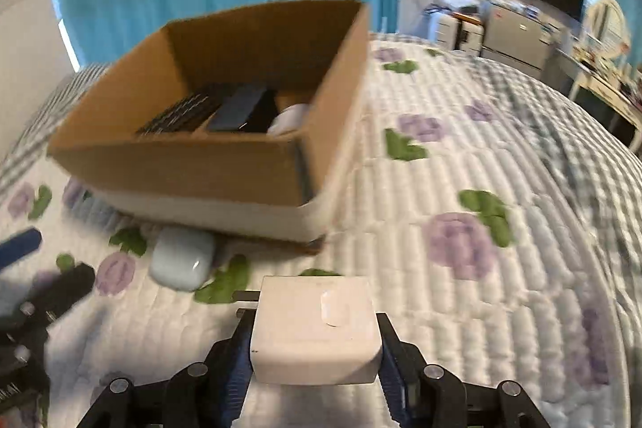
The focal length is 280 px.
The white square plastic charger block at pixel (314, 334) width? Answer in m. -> 0.05 metres
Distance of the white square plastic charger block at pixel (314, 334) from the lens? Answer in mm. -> 96 millimetres
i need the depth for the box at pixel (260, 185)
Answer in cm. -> 12 centimetres
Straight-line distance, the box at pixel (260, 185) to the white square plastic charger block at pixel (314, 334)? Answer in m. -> 0.07 metres
